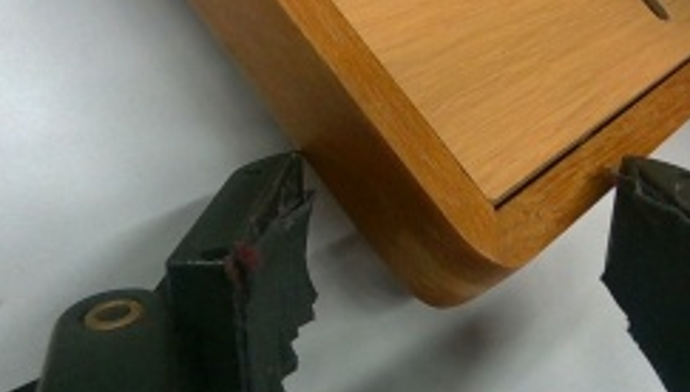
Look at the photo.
Input: Which is further off, pixel (x=489, y=134) or pixel (x=163, y=29)?
Output: Pixel (x=163, y=29), by depth.
Input: What's the distance to pixel (x=92, y=95) from the camera position? A rough figure will do.
Output: Somewhere near 0.13 metres.
Input: How much larger is the depth of pixel (x=407, y=370) than that of pixel (x=455, y=282)? A rough figure will do.
Output: 0.03 metres behind.
Input: How far back from the lens is pixel (x=234, y=220)? A rough figure will do.
Output: About 0.08 metres from the camera.
Input: distance from camera to pixel (x=387, y=387)? A rough figure will do.
Output: 0.11 metres.
Input: Pixel (x=407, y=370) and pixel (x=489, y=134): distance? A rough figure will do.
Output: About 0.05 metres, straight-line.
